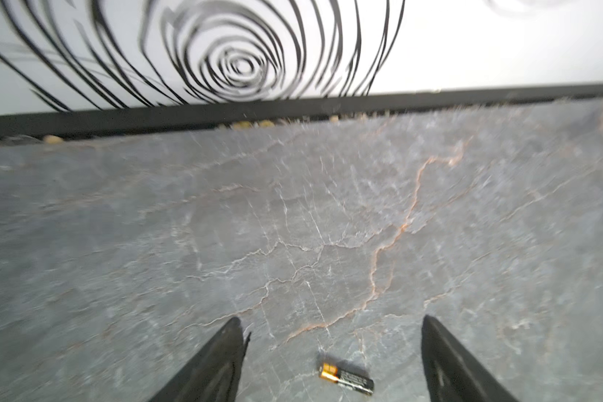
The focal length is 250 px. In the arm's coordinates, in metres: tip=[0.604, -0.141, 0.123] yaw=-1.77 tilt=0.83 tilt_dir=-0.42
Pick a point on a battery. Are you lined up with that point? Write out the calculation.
Battery: pixel (349, 380)
Where the gripper would land, going straight down: (298, 305)
Offset right in the image ≈ 0.041 m
Offset up in the image ≈ -0.052 m
Image right, in the arm's axes = (cos(yaw), sin(yaw)) = (cos(-1.77), sin(-1.77)) = (-0.198, -0.980)
Image up, in the arm's axes = (-sin(yaw), cos(yaw)) = (0.980, -0.198)
Move = offset right × image right + offset up × image up = 0.041 × (-0.198, -0.980) + (-0.052) × (0.980, -0.198) = (-0.059, -0.030) m
New position = tip + move = (0.604, -0.141) + (-0.059, -0.030) = (0.545, -0.171) m
Distance to move = √((-0.059)² + (-0.030)²) = 0.066 m
Lined up (within 0.02 m)? 0.066 ≥ 0.02, so no
